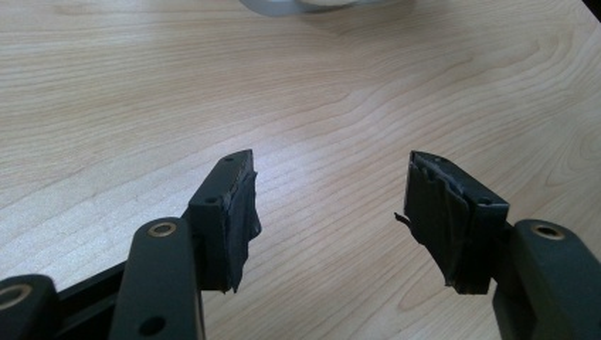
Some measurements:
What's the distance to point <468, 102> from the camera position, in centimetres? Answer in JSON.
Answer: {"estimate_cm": 26.0}
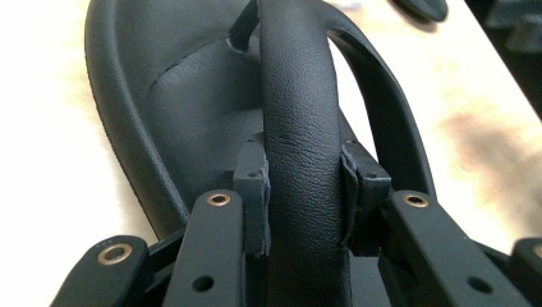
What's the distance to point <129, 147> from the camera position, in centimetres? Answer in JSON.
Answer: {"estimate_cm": 8.9}
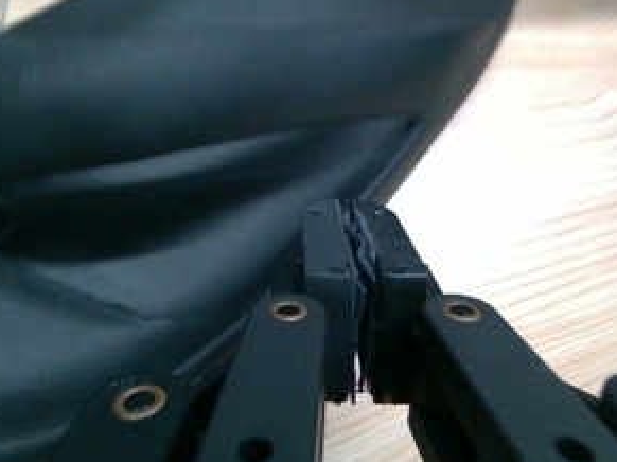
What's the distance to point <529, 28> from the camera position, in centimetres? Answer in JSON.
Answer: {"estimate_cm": 21.7}
